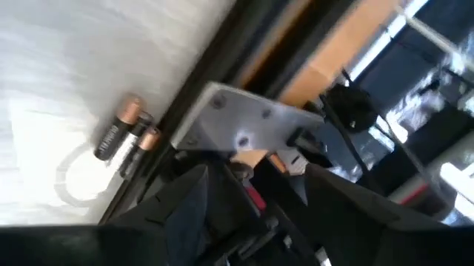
[INFO] estimated depth of the metal bracket near (244, 134): 20.0 centimetres.
[INFO] TCP lateral offset to the metal bracket near (244, 134): 0.4 centimetres to the left.
